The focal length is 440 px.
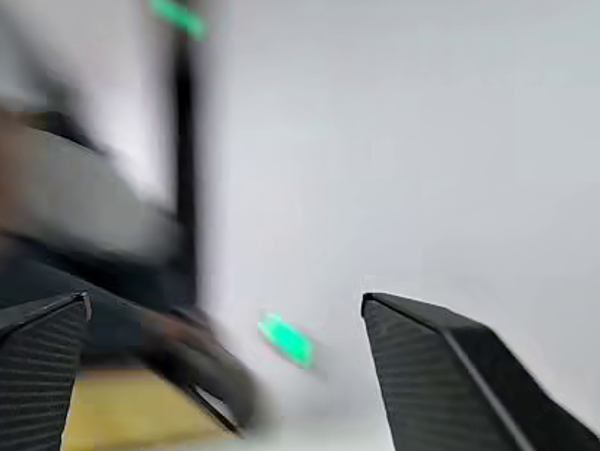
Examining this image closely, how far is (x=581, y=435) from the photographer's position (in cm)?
6.0

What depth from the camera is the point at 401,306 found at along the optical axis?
8.9cm

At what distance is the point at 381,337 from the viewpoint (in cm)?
9.7

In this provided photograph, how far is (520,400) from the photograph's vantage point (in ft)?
0.207

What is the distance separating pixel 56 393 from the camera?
81 millimetres
